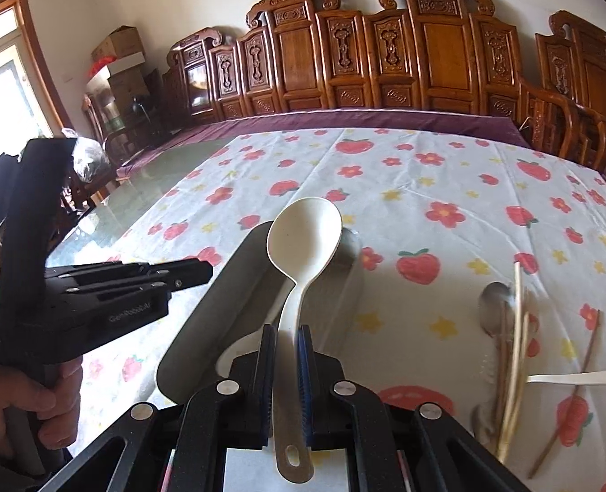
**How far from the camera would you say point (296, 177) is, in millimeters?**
485 mm.

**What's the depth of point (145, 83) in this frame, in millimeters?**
1560 mm.

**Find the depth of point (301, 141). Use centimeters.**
61.9 cm.

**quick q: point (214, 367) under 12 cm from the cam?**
No.

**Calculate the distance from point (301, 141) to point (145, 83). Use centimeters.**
177.7 cm.

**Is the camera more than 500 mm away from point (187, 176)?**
Yes.

